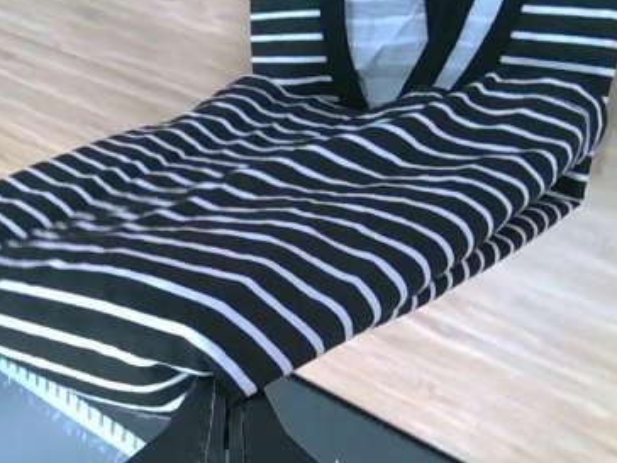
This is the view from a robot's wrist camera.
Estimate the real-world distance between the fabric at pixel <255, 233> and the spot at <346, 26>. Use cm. Somewhere around 15.7 cm.
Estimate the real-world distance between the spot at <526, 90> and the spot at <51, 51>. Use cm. Somewhere around 27.9 cm.
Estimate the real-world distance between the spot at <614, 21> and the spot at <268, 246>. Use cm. Somewhere around 16.8 cm.
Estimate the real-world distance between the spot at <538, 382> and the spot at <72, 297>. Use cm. Somewhere around 23.0 cm.
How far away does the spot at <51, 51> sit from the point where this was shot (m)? 0.399 m from the camera.
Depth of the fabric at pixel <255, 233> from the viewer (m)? About 0.172 m.
